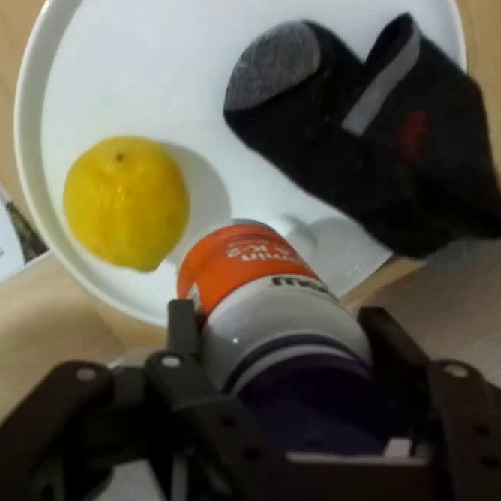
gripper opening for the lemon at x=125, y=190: 66 millimeters
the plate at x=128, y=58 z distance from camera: 292 millimeters
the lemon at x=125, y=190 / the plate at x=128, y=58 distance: 77 millimeters
